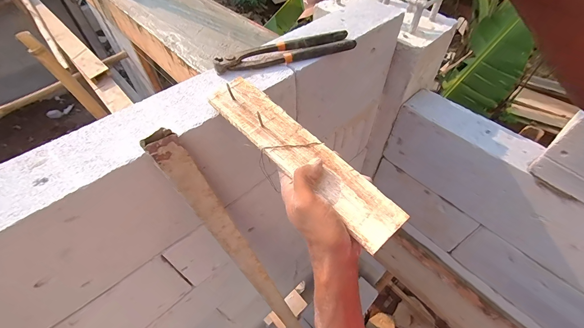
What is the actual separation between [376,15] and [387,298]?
2.655 m

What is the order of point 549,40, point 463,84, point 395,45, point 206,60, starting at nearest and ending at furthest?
point 549,40, point 395,45, point 206,60, point 463,84

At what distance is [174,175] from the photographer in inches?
13.47

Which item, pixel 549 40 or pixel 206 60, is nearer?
pixel 549 40

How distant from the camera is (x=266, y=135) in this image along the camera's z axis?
1.052 feet

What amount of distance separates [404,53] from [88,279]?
694mm

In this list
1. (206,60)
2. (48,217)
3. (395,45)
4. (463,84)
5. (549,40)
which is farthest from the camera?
(463,84)

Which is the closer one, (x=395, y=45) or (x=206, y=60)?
(x=395, y=45)

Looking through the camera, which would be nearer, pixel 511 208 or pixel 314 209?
pixel 314 209

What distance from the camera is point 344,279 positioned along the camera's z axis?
0.876 feet

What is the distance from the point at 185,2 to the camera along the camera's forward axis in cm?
220.5

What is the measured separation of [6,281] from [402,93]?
71.8cm

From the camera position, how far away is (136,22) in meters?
2.006

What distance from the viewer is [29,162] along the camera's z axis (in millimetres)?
319

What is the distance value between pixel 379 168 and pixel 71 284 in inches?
29.84

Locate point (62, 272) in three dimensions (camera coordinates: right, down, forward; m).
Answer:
(-0.294, 0.139, 0.356)

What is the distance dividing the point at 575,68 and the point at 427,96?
0.477m

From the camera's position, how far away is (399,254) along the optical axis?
1056 mm

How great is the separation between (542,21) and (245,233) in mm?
569

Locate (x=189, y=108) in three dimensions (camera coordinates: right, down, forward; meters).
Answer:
(-0.139, -0.075, 0.375)

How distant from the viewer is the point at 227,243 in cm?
46.3

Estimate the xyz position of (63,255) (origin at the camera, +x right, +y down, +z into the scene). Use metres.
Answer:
(-0.284, 0.114, 0.345)

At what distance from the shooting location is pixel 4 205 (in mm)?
285
